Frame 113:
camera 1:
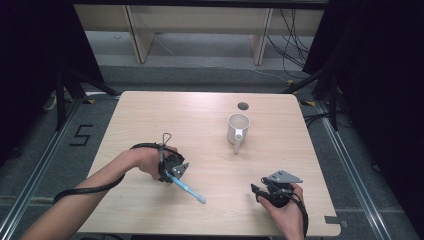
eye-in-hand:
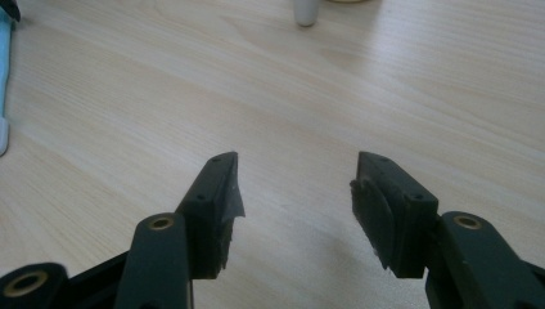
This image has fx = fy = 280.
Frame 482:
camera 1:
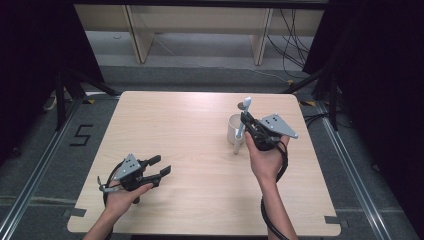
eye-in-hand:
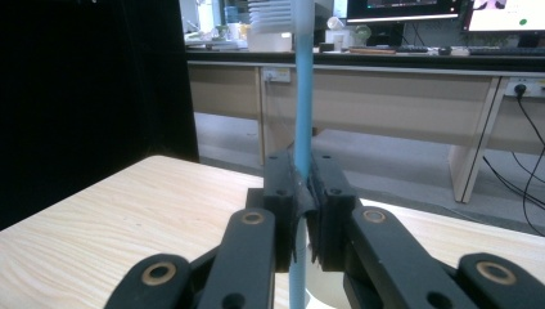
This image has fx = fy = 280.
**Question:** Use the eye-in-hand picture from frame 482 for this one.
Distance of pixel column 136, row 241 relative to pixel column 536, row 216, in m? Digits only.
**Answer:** 1.763

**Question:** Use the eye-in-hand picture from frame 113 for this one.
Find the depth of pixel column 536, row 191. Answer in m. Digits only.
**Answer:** 0.132

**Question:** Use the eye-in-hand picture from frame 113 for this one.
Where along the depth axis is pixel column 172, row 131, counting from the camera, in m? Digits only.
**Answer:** 0.165

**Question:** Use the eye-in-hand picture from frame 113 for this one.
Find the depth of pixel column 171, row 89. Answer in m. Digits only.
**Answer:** 0.182

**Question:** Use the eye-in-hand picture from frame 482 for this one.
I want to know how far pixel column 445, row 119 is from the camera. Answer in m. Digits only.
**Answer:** 1.311

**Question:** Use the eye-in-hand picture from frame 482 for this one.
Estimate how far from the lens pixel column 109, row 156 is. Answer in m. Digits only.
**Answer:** 1.302

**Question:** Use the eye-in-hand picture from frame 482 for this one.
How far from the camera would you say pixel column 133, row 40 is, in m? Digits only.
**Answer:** 1.258

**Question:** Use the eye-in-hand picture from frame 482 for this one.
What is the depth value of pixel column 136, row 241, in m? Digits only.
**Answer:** 0.392

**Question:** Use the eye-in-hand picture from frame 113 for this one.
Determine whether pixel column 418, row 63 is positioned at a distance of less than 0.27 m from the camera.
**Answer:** Yes.

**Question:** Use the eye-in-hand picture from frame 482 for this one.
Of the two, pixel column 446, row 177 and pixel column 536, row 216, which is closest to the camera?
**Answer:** pixel column 536, row 216

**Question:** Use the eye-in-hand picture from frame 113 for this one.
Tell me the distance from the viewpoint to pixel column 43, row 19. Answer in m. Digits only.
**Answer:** 0.231

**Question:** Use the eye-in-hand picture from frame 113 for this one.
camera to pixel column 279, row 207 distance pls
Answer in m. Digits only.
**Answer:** 0.137

